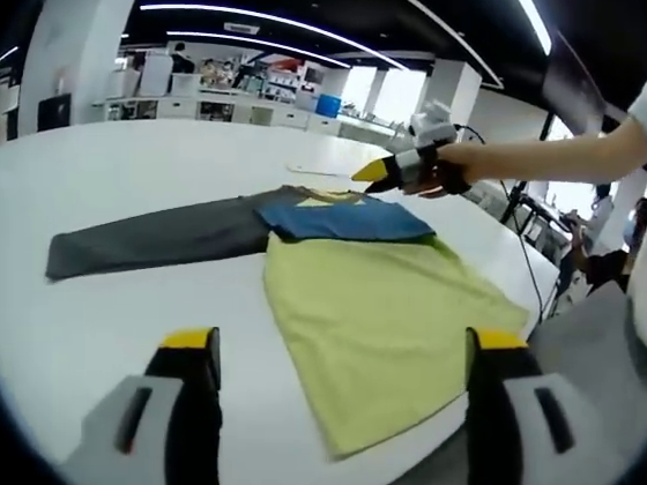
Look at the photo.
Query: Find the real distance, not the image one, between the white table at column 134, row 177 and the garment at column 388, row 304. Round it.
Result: 49 cm
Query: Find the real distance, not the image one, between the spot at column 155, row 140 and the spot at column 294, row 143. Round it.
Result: 49 cm
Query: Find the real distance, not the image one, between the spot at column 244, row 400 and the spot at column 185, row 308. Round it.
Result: 10 cm
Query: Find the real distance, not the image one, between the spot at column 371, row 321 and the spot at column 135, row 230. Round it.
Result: 31 cm
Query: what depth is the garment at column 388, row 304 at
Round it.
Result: 27 cm
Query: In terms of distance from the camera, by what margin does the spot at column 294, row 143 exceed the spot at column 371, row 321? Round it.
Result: 59 cm
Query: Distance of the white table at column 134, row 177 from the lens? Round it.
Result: 36 cm
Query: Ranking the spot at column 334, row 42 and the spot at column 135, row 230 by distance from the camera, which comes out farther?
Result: The spot at column 334, row 42
